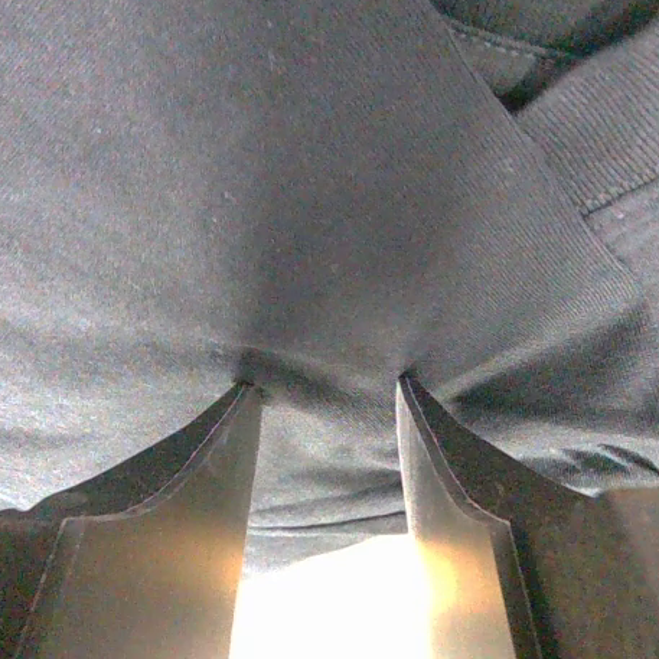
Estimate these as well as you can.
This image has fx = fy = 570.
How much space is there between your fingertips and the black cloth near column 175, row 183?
68 mm
